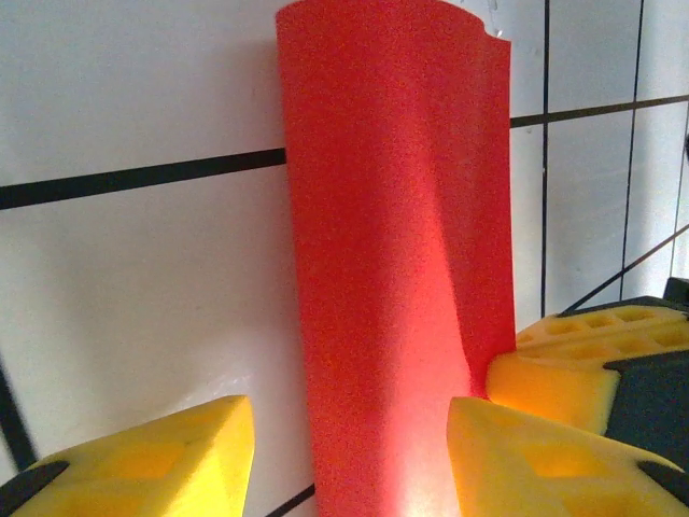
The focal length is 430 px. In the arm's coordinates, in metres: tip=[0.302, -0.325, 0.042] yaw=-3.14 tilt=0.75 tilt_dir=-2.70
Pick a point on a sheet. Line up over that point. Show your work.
Sheet: pixel (398, 269)
Where the gripper would land: (276, 371)
Gap right in the image ≈ 0.015 m
Gap up in the image ≈ 0.030 m
Image right, in the arm's axes = (cos(yaw), sin(yaw)) = (cos(-3.14), sin(-3.14)) = (-1.000, -0.002)
Image up, in the arm's axes = (-sin(yaw), cos(yaw)) = (0.002, -1.000)
Move = gap right · image right + gap up · image up = 0.015 · (-1.000, -0.002) + 0.030 · (0.002, -1.000) = (-0.015, -0.030) m
Target = tip + move = (0.302, -0.325) + (-0.015, -0.030) = (0.287, -0.355) m
Distance to move = √((-0.015)² + (-0.030)²) = 0.034 m
Already lined up (within 0.02 m)? 0.034 ≥ 0.02, so no
